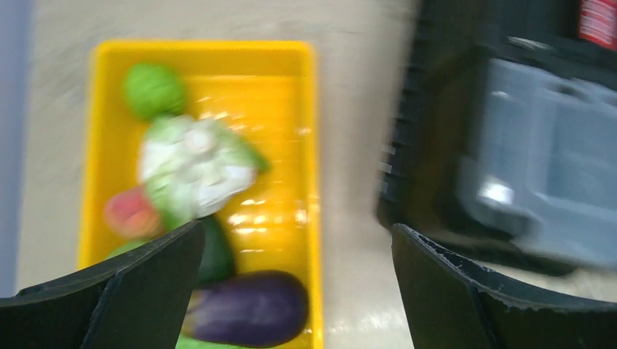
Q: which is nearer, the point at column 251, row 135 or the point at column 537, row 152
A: the point at column 537, row 152
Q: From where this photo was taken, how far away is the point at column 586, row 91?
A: 21.7 cm
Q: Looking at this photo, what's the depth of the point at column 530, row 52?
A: 21.8 cm
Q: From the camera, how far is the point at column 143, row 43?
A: 35.1 cm
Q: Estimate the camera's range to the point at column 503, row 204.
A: 19.9 cm
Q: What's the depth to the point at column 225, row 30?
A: 42.7 cm
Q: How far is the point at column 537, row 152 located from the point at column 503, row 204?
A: 4.5 cm
